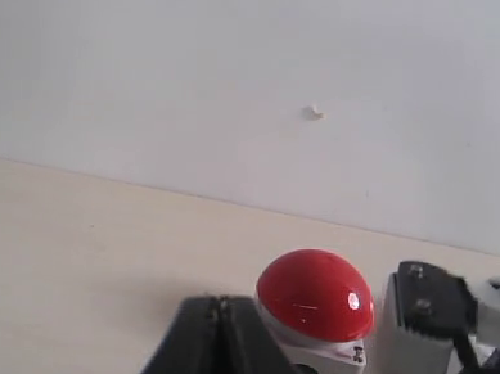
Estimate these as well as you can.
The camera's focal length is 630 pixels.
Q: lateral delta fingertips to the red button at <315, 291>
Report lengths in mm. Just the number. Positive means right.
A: 69
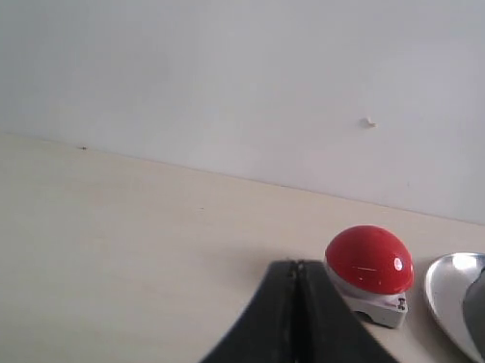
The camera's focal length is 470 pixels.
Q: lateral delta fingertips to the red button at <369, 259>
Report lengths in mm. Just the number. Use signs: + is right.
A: 69
